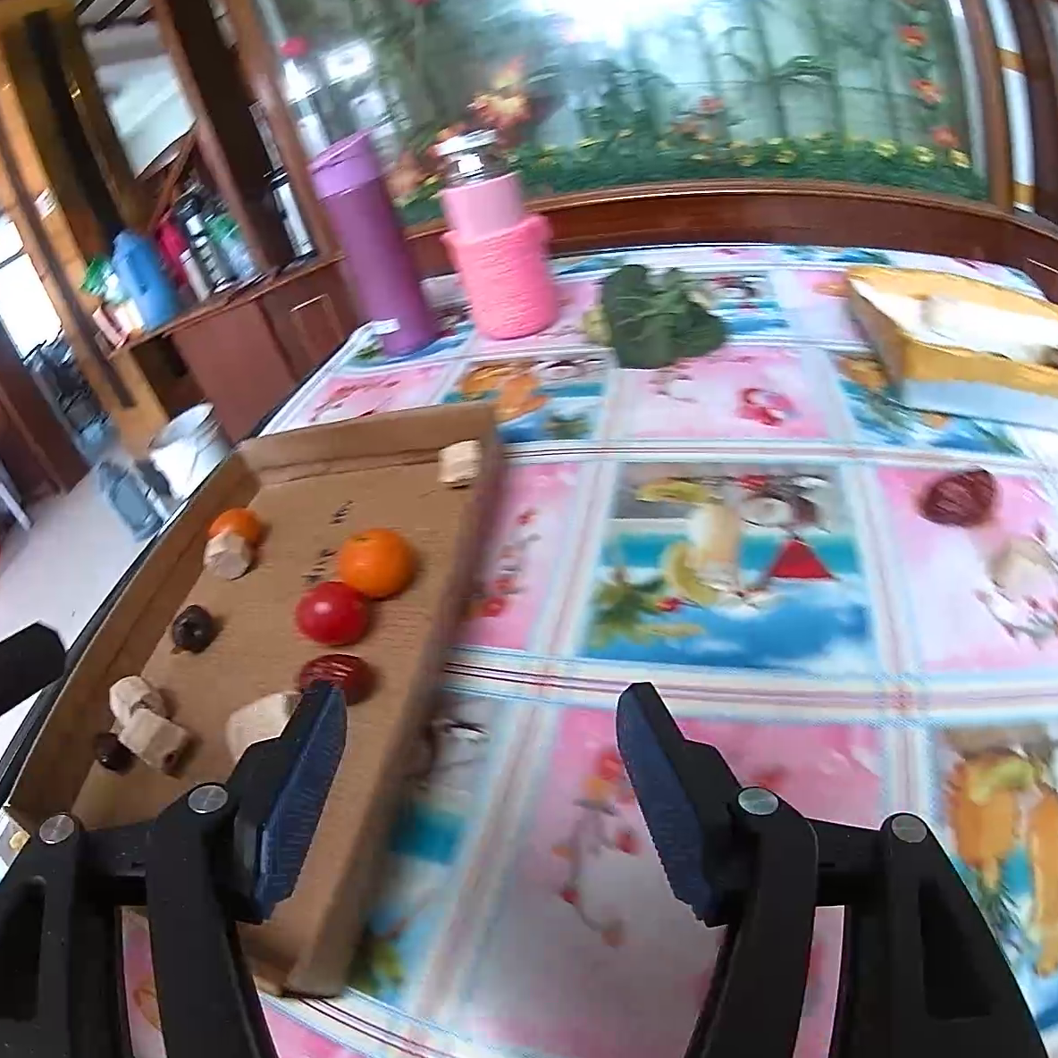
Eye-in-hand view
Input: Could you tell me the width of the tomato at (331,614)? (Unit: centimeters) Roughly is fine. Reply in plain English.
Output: Side to side, the width of the tomato at (331,614) is about 3 centimetres.
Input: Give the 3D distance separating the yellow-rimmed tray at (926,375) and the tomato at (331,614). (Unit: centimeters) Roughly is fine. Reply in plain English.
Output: In the real scene, the yellow-rimmed tray at (926,375) and the tomato at (331,614) are separated by 36 centimetres, point to point.
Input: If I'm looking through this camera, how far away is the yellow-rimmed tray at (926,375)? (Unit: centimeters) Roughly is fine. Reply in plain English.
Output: The range from the camera to the yellow-rimmed tray at (926,375) is 24 centimetres.
